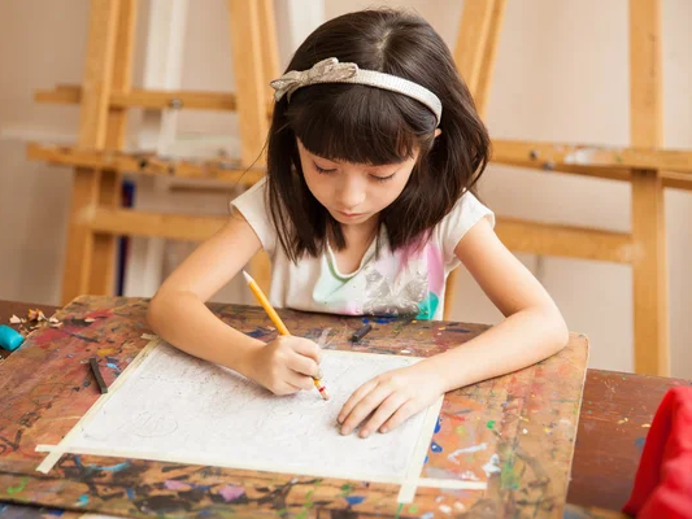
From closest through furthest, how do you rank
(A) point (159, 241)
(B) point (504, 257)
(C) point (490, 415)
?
(C) point (490, 415) → (B) point (504, 257) → (A) point (159, 241)

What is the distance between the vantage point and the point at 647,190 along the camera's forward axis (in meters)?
1.92

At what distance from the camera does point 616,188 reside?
7.42 feet

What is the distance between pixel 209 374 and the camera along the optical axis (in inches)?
44.9

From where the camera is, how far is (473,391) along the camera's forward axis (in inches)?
42.4

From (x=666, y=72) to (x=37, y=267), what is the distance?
6.40 feet

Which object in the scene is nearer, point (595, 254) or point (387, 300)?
point (387, 300)

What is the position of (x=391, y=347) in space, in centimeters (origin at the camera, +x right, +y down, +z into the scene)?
(6, 12, 120)

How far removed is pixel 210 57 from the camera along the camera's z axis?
8.14ft

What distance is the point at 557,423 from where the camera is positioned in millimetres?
985

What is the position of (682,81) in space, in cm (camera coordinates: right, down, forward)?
(82, -44, 215)

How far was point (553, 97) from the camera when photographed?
7.34 ft

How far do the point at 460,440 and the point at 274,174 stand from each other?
602 millimetres

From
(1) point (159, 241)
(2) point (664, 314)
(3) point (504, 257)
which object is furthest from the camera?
(1) point (159, 241)

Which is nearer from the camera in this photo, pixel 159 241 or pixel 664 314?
pixel 664 314

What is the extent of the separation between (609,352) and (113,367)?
1.62 metres

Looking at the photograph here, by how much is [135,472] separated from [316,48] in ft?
2.13

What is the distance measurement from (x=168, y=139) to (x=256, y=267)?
0.45 metres

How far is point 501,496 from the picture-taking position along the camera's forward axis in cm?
85

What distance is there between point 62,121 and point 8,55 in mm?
255

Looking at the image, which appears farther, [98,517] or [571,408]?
[571,408]

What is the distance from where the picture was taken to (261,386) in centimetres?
110

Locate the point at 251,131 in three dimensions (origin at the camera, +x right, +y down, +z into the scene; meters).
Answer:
(-0.23, -0.31, 2.10)
